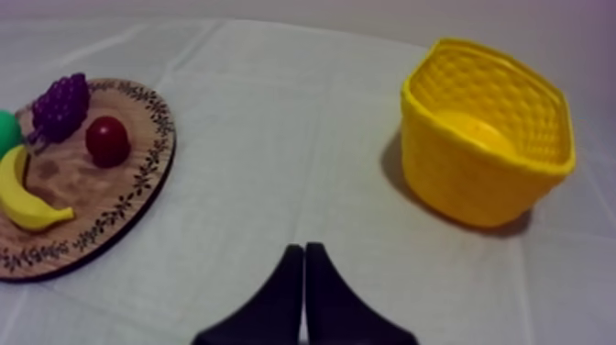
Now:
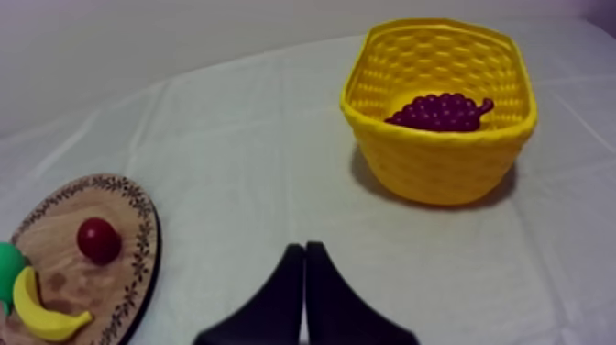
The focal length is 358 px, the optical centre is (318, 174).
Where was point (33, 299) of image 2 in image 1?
[18, 179]
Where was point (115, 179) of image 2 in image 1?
[144, 90]
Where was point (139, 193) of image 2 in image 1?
[164, 110]
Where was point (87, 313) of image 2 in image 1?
[70, 209]
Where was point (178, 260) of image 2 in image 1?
[184, 187]
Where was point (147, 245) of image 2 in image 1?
[156, 162]
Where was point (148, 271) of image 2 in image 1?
[150, 187]
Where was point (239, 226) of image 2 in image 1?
[257, 174]
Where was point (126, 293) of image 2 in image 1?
[119, 202]
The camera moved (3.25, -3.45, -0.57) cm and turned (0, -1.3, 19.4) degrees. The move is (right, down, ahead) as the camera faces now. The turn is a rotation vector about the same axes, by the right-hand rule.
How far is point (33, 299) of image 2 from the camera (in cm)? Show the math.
Same point in image 1: (18, 179)
Lens distortion: too large to triangulate
Depth by eye ~ 29.7 cm
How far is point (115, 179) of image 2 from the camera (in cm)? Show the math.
Same point in image 1: (144, 90)
Lens distortion: too large to triangulate
Depth by eye ~ 42.6 cm
